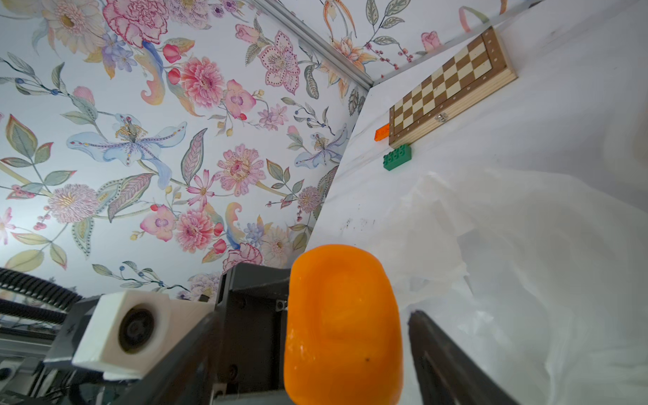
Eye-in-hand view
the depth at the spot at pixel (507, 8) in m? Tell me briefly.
Roughly 0.478 metres.
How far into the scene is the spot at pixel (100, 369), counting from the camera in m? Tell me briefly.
Its depth is about 0.106 metres.
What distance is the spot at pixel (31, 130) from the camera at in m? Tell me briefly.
Roughly 0.508 metres from the viewpoint.
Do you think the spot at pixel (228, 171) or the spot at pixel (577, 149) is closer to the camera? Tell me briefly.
That's the spot at pixel (577, 149).
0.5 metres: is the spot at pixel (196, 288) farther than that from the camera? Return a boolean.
True
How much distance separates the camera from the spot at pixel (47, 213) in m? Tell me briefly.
0.542 metres.
